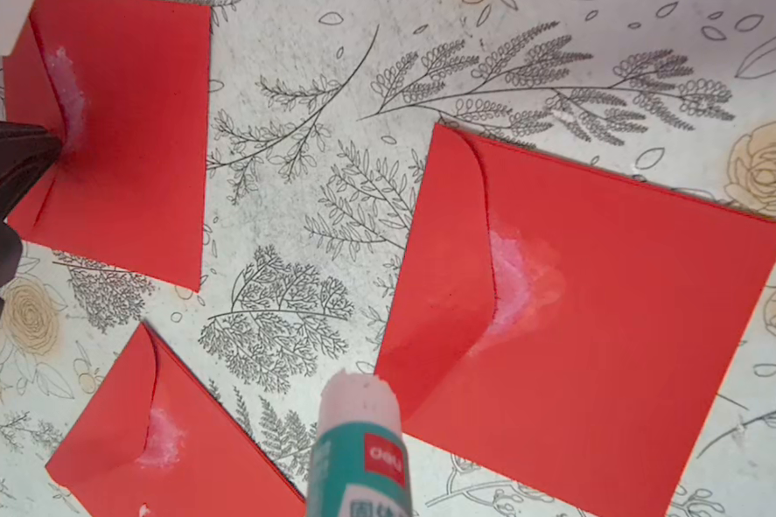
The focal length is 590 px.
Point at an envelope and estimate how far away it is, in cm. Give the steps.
Location: (579, 285)
Opposite edges: (522, 482), (612, 174)
Apparent span = √((612 − 522)² + (482 − 174)²) = 321 px
Physical span ≈ 10.9 cm
Distance = focal length × physical span / apparent span = 590 × 10.9 / 321 = 20.0 cm
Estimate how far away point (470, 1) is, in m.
0.191
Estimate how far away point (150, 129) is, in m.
0.244
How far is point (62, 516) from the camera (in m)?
0.317
